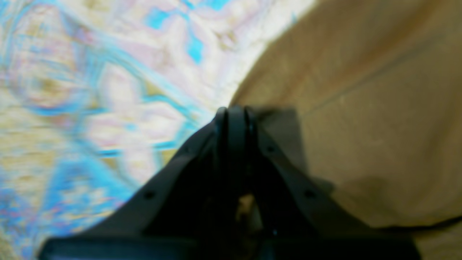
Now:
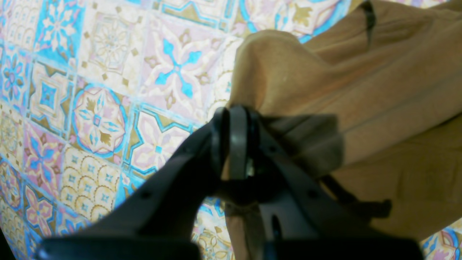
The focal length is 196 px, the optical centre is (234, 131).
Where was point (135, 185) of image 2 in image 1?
[86, 166]
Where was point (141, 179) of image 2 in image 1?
[96, 160]
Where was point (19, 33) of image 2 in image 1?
out of view
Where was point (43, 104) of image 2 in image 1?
out of view
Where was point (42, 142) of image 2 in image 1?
out of view
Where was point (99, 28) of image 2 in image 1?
out of view
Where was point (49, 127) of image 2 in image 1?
out of view
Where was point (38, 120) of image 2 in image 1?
out of view
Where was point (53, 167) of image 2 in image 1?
out of view
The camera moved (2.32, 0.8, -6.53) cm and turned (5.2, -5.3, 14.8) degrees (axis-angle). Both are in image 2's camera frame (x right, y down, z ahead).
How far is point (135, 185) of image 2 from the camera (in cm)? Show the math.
In image 1: (86, 166)
Lens distortion: small
Without the rotation = (86, 166) rotated by (-5.2, 5.3, -14.8) degrees = (124, 215)
Disparity in y = 215 − 185 = 30 px
Pixels from centre = 215 − 131 = 84 px
Depth = (focal length × move down − pixels from centre × move ahead) / disparity = (196 × 0.8 − 84 × (-6.53)) / 30 = (156.8 − (-548.52)) / 30 = 705.32 / 30 = 23.5 cm
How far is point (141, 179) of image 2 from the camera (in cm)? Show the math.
In image 1: (96, 160)
Lens distortion: small
Without the rotation = (96, 160) rotated by (-5.2, 5.3, -14.8) degrees = (132, 207)
Disparity in y = 207 − 179 = 28 px
Pixels from centre = 207 − 131 = 76 px
Depth = (focal length × move down − pixels from centre × move ahead) / disparity = (196 × 0.8 − 76 × (-6.53)) / 28 = (156.8 − (-496.28)) / 28 = 653.08 / 28 = 23.3 cm
